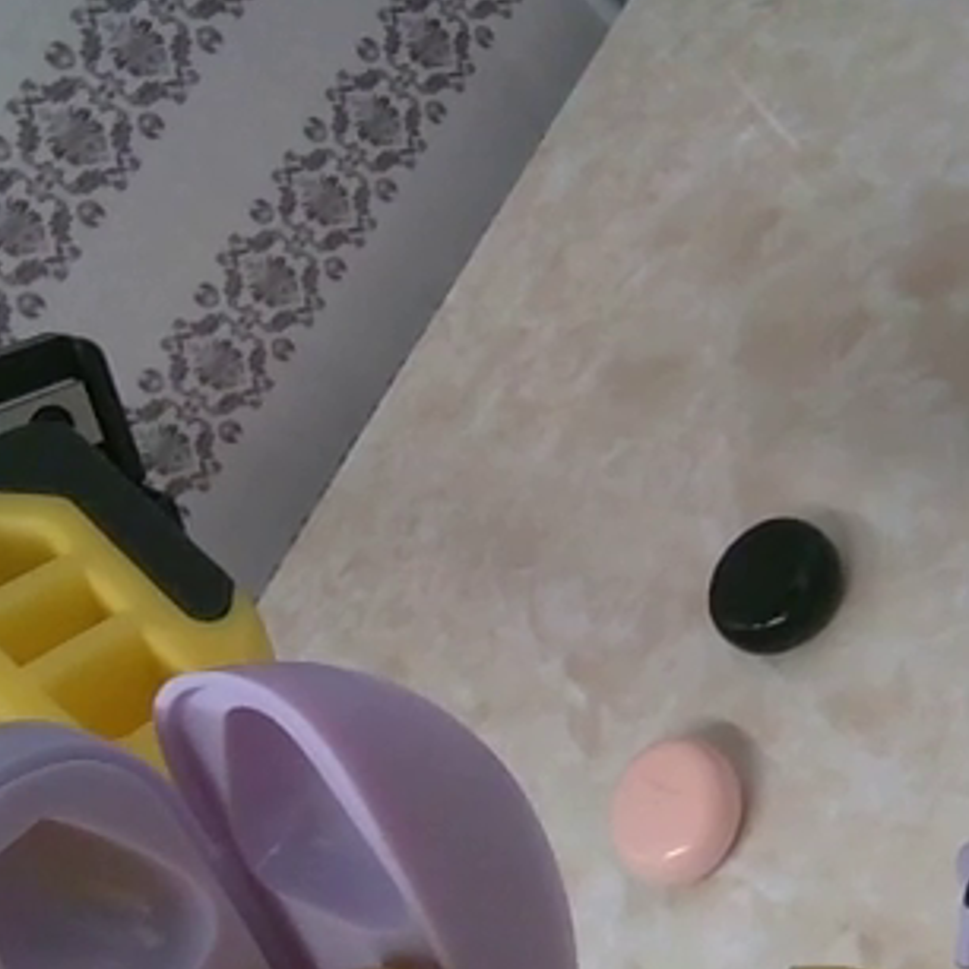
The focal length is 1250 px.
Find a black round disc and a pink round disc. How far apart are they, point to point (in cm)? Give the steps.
Black round disc: at (777, 587), depth ~ 41.5 cm
Pink round disc: at (676, 809), depth ~ 39.9 cm
Difference across the image ~ 7.9 cm
Depth difference = 41.5 - 39.9 = 1.6 cm
Total distance = sqrt(difference across the image**2 + depth difference**2) = sqrt(7.9**2 + 1.6**2) = 8.1 cm
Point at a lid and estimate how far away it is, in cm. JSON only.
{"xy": [375, 862], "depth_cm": 9.0}
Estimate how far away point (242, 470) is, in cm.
76.6
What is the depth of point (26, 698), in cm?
11.0
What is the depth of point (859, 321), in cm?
47.8
